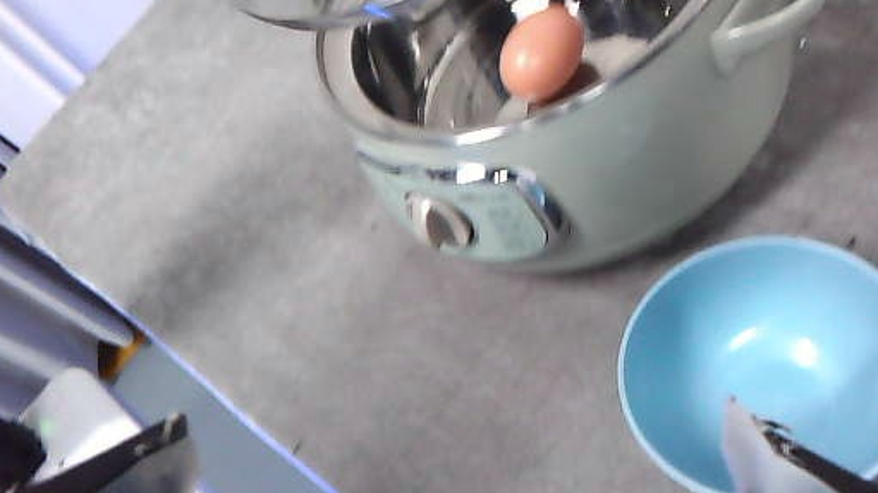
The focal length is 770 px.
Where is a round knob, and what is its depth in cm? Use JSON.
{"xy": [440, 224], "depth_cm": 39.1}
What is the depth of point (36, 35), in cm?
131.0
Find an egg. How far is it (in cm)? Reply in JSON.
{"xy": [543, 47], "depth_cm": 42.8}
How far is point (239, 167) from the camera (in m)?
0.636
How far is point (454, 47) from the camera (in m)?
0.498
